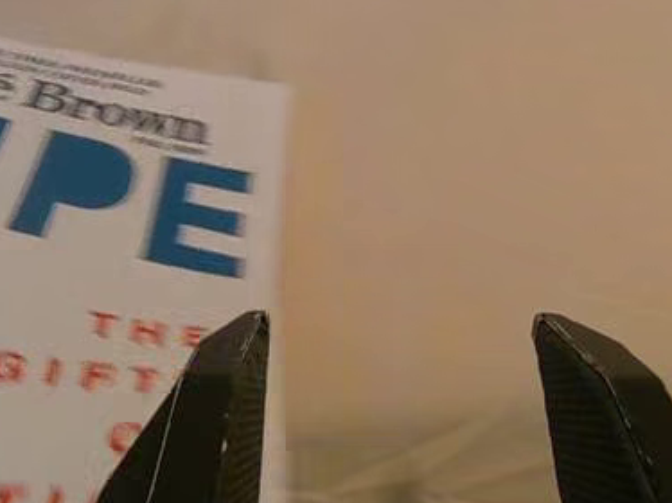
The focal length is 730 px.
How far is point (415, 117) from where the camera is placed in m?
0.26

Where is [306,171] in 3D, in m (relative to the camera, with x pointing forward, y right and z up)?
(0.242, -0.010, 0.027)

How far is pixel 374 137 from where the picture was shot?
25.5 centimetres

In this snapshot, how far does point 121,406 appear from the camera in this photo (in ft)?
0.52

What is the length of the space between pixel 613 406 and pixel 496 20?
0.25m

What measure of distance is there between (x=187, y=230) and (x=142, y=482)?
13.7 centimetres

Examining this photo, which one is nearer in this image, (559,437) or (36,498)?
(559,437)

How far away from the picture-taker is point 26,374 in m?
0.15

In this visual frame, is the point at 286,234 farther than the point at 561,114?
No

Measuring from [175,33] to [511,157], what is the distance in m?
0.16

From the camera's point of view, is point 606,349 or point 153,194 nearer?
point 606,349

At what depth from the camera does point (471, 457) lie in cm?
19.4

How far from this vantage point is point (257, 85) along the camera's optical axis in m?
0.28

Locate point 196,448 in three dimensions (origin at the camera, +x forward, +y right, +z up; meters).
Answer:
(0.078, -0.015, -0.021)

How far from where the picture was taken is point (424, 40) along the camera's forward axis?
0.970 ft

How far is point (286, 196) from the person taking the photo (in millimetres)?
233

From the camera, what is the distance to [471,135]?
0.25m

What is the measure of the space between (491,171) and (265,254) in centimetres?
8.2

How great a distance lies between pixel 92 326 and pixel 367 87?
15.0 cm

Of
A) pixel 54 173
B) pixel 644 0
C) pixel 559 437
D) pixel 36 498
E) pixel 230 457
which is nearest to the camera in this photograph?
pixel 230 457

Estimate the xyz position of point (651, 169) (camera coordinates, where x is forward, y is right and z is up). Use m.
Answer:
(0.237, 0.103, 0.027)

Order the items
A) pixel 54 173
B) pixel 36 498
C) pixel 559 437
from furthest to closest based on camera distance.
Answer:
pixel 54 173, pixel 36 498, pixel 559 437
